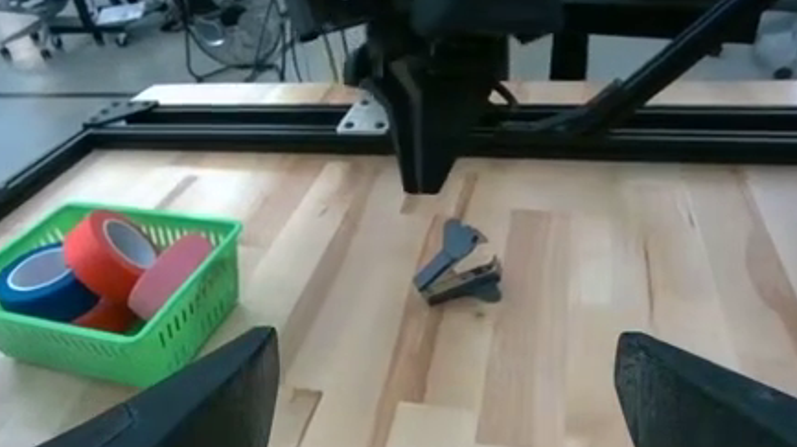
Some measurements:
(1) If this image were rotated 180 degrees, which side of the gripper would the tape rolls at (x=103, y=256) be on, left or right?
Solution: Right
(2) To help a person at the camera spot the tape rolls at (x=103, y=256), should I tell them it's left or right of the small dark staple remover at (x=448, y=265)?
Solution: Left
